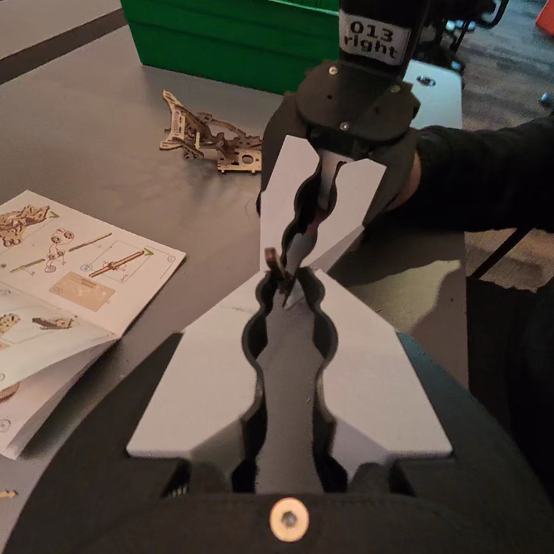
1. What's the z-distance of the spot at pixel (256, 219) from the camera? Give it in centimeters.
About 31.7cm.
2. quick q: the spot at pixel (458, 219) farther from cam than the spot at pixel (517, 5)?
no
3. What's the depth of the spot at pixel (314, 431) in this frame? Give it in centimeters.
Somewhere near 7.6cm.
